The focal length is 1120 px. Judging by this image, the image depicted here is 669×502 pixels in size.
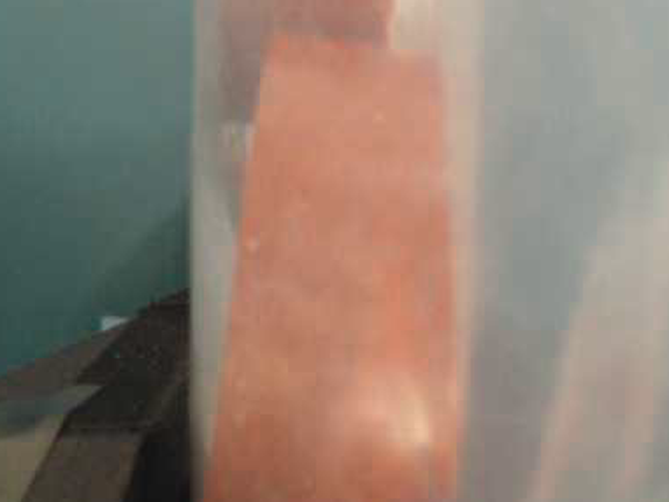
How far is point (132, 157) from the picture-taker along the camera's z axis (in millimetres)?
187

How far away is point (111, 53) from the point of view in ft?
0.651

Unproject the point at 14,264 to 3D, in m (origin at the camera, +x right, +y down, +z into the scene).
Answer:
(-0.051, 0.002, 0.178)

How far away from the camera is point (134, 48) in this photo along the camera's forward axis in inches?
7.84

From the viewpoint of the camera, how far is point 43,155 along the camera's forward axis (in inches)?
7.40

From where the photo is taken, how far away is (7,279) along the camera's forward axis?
0.176m

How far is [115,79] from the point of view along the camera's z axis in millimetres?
196

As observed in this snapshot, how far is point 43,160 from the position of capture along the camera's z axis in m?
0.188

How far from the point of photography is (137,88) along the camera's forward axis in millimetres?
194

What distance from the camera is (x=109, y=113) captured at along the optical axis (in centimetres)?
19.2

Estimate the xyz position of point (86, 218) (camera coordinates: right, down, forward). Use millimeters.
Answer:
(-40, -5, 182)
